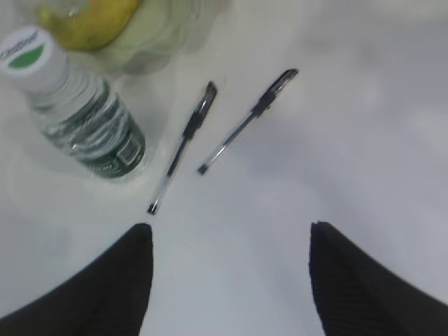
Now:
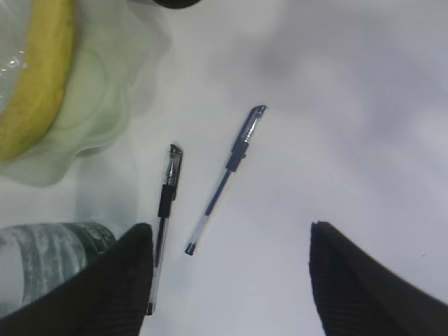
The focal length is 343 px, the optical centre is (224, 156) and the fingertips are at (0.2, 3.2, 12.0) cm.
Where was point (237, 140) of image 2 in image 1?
[267, 92]
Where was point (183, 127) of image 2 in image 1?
[224, 72]
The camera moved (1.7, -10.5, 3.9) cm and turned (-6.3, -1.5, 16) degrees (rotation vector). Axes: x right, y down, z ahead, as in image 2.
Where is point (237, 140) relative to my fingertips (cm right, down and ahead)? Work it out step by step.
Match in image 1: (267, 92)
Lens distortion: small
Without the rotation = (267, 92) rotated by (6.3, 1.5, -16) degrees = (252, 41)
Parallax in y = 41 − 140 = -99 px
Pixels from centre = 41 − 156 = -115 px
Depth = (focal length × move down − pixels from centre × move ahead) ÷ parallax = (343 × (-10.5) − (-115) × 3.9) ÷ (-99) = (-3601.5 − (-448.5)) ÷ (-99) = -3153 ÷ (-99) = 31.8 cm
Right of the camera = (x − centre x) × depth ÷ focal length = (237 − 224) × 31.8 ÷ 343 = 1.2 cm
Down from the camera = (y − centre y) × depth ÷ focal length = (140 − 156) × 31.8 ÷ 343 = -1.5 cm
From the fingertips = (right, down, depth) − fingertips = (1.2, -1.5, 31.8) − (0.2, 3.2, 12.0) = (1.0, -4.7, 19.8) cm
Between the fingers? no
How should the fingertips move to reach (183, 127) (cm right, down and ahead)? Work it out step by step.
Match in image 1: (224, 72)
Lens distortion: small
Without the rotation = (224, 72) rotated by (6.3, 1.5, -16) degrees = (204, 33)
Parallax in y = 33 − 127 = -94 px
Pixels from centre = 33 − 156 = -123 px
Depth = (focal length × move down − pixels from centre × move ahead) ÷ parallax = (343 × (-10.5) − (-123) × 3.9) ÷ (-94) = (-3601.5 − (-479.7)) ÷ (-94) = -3121.8 ÷ (-94) = 33.2 cm
Right of the camera = (x − centre x) × depth ÷ focal length = (183 − 224) × 33.2 ÷ 343 = -4.0 cm
Down from the camera = (y − centre y) × depth ÷ focal length = (127 − 156) × 33.2 ÷ 343 = -2.8 cm
From the fingertips = (right, down, depth) − fingertips = (-4.0, -2.8, 33.2) − (0.2, 3.2, 12.0) = (-4.2, -6.0, 21.2) cm
Between the fingers? no
